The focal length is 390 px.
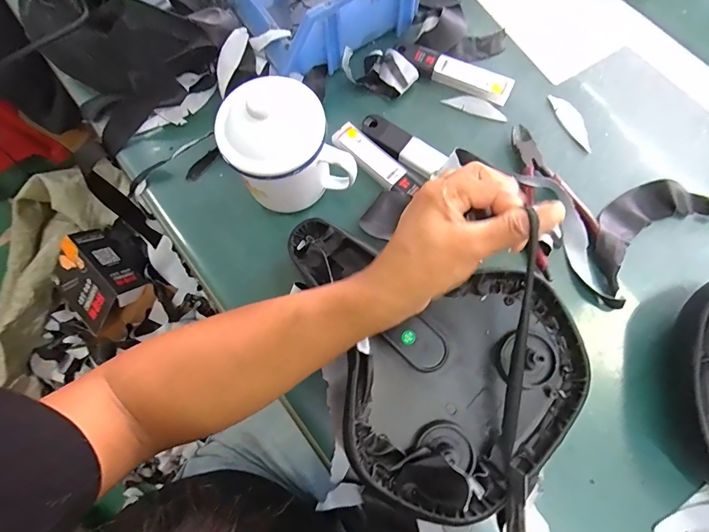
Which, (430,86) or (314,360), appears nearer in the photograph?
(314,360)

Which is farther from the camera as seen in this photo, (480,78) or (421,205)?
(480,78)

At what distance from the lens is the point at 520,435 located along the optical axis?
0.285 meters

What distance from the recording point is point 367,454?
0.864 feet

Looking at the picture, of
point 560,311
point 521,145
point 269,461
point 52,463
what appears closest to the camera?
point 52,463

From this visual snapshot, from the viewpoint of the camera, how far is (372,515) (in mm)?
303

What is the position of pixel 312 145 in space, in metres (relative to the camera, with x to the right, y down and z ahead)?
(-0.032, -0.091, 0.298)

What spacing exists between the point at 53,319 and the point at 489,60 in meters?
0.869

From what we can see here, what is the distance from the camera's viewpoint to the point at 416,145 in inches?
15.06

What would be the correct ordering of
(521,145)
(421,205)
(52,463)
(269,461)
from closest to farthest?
(52,463)
(421,205)
(521,145)
(269,461)

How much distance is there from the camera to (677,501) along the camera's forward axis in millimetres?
304

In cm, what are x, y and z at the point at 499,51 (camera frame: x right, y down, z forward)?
(15.6, -23.0, 42.1)

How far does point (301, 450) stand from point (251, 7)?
19.38 inches

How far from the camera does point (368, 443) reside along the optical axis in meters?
0.265

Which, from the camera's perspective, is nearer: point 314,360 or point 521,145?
point 314,360

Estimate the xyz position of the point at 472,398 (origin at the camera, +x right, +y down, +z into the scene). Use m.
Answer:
(0.086, 0.097, 0.287)

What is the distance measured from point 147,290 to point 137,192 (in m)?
0.351

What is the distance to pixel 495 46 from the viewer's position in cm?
42.3

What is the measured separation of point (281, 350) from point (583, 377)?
0.213 m

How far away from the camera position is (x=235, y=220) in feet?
1.275

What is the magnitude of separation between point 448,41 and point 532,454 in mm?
400

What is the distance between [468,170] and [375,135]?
14.1cm

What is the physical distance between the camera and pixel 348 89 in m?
0.416
